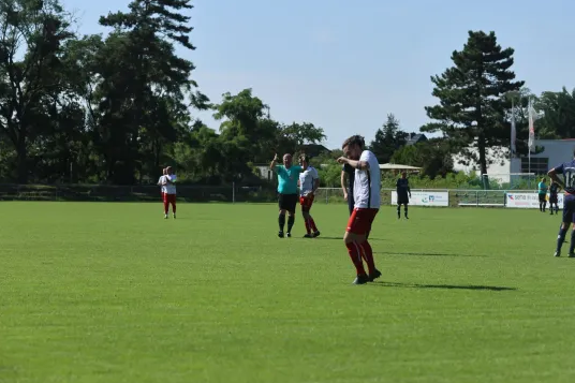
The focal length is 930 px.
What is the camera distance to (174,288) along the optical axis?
35.2 feet

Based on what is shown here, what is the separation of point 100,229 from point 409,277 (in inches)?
582

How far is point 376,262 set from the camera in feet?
48.8

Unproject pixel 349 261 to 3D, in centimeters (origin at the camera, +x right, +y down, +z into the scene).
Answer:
(98, 110, 1468)

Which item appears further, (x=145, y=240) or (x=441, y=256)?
(x=145, y=240)

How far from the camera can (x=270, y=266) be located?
44.7ft

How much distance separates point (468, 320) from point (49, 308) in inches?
156

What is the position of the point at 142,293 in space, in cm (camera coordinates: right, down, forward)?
(-159, 112, 1018)

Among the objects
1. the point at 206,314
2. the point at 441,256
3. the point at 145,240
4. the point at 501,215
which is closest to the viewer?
the point at 206,314

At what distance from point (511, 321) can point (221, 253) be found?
866 centimetres

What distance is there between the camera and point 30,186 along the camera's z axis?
247 feet

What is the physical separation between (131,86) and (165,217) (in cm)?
4625

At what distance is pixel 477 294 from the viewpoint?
10278 mm

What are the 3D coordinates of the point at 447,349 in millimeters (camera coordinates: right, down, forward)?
(1184, 1164, 6826)

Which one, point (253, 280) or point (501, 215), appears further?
point (501, 215)

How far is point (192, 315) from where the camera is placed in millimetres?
8476

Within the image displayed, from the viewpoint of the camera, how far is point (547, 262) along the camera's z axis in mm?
15000

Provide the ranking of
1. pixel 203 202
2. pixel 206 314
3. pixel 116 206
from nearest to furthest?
1. pixel 206 314
2. pixel 116 206
3. pixel 203 202

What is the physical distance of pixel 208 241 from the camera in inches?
784

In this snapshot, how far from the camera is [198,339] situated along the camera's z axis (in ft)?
23.6

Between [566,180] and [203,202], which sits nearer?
[566,180]

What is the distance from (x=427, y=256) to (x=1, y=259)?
708cm

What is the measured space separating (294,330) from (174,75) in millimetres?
72816
